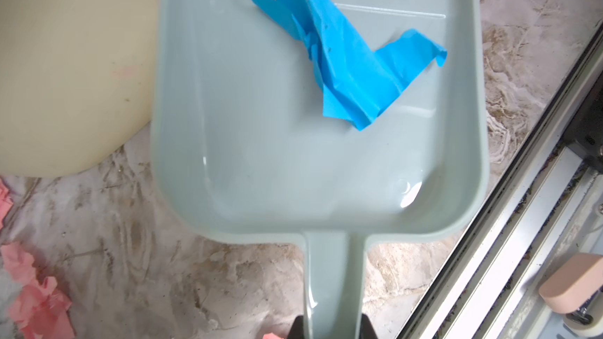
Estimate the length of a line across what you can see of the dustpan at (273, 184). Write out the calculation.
Real span ≈ 11.5 cm
Edge pixels: (158, 184), (486, 184)
Apparent span = 486 - 158 = 328 px
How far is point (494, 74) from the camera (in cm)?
23.1
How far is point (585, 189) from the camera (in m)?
0.228
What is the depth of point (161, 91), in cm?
8.0
